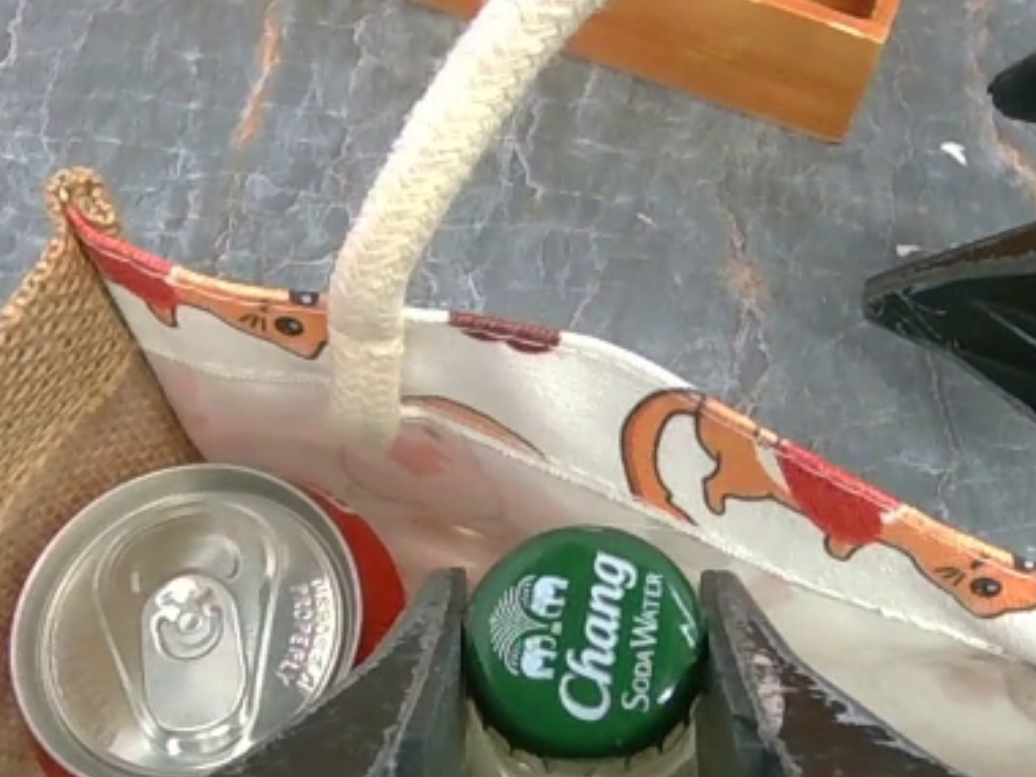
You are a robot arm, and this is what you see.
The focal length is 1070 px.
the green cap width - 1 inch.
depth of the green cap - 5 inches.
